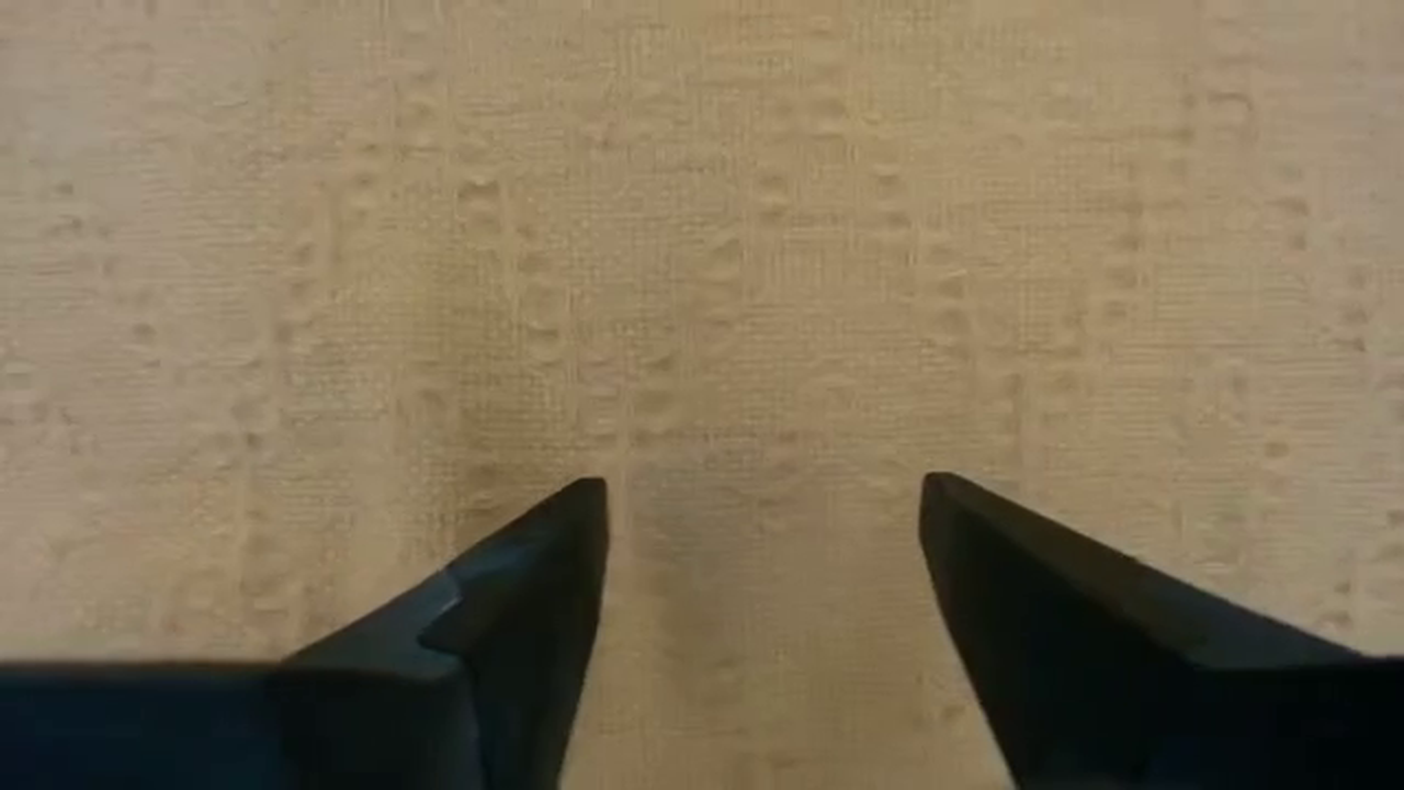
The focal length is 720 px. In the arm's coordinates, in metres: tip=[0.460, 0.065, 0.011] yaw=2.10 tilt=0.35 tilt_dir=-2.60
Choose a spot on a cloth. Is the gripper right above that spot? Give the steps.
Cloth: pixel (753, 255)
Spot straight below the gripper: (764, 508)
Offset right in the image ≈ -0.002 m
Offset up in the image ≈ 0.043 m
Image right, in the arm's axes = (cos(yaw), sin(yaw)) = (cos(2.10), sin(2.10)) = (-0.505, 0.863)
Image up, in the arm's axes = (-sin(yaw), cos(yaw)) = (-0.863, -0.505)
Move = offset right · image right + offset up · image up = -0.002 · (-0.505, 0.863) + 0.043 · (-0.863, -0.505) = (-0.036, -0.023) m
Goal = tip + move = (0.460, 0.065) + (-0.036, -0.023) = (0.424, 0.042) m
Length of the move = √((-0.036)² + (-0.023)²) = 0.043 m
Lined up (within 0.02 m)? 0.043 ≥ 0.02, so no
